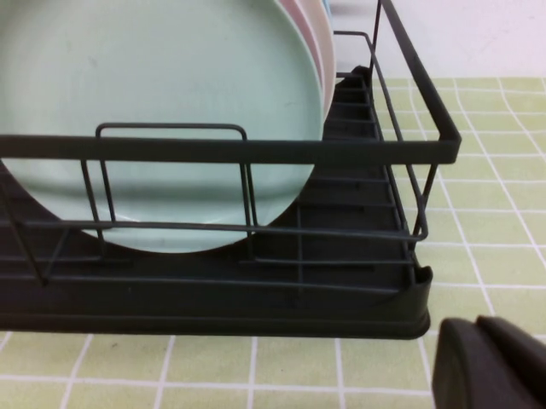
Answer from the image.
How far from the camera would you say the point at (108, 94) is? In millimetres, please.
306 mm
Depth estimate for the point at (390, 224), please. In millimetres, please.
383 mm
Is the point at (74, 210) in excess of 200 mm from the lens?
Yes
